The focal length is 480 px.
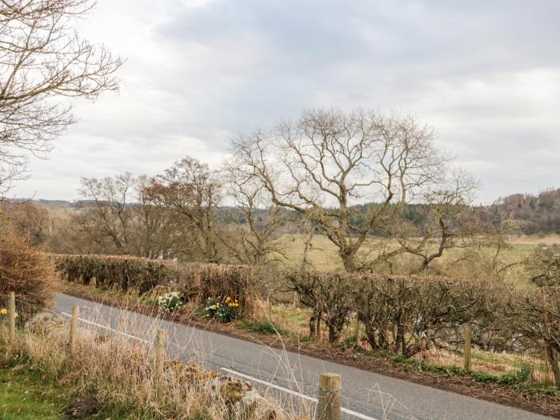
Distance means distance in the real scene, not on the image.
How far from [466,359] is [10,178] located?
10.7 m

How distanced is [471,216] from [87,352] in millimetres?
24716

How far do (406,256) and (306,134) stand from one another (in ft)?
33.4

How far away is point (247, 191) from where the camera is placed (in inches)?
1373

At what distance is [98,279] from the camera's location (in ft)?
83.5

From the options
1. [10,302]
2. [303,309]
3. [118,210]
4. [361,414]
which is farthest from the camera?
[118,210]

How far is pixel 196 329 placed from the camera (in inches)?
555

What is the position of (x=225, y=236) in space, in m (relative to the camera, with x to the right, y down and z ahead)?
(-4.25, 2.05, 37.28)

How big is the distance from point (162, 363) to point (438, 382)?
19.0ft

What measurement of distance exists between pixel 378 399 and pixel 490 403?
195 cm

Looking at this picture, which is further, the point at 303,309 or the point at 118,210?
the point at 118,210

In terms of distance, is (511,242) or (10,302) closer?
(10,302)

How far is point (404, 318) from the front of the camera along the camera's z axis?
11.3 meters

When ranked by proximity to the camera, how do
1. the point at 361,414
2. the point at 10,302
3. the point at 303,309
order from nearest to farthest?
the point at 361,414, the point at 10,302, the point at 303,309

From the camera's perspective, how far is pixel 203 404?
590 centimetres

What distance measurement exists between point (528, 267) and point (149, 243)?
101 feet

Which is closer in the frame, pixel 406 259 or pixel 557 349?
pixel 557 349

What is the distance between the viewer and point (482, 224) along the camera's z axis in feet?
90.0

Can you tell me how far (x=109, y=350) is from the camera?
24.6 ft

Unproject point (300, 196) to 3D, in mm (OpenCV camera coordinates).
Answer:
(1347, -898, 31750)

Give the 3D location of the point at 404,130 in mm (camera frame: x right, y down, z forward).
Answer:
(7483, -4812, 28922)

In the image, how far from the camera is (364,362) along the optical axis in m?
11.1

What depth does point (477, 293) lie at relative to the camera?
10.4 metres
